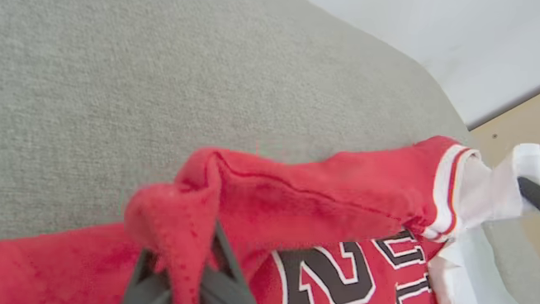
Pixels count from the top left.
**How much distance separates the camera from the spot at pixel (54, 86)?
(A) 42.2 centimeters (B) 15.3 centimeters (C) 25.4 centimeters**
B

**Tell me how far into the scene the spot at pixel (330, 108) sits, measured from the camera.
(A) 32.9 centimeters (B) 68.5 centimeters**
A

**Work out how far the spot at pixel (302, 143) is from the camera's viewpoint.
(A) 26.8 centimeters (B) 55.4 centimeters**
A

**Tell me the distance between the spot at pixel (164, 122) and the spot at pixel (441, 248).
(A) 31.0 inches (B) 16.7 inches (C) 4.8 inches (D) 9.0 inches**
D

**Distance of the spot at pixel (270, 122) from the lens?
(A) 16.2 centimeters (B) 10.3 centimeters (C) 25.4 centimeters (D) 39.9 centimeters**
C

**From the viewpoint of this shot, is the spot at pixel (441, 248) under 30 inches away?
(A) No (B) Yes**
B

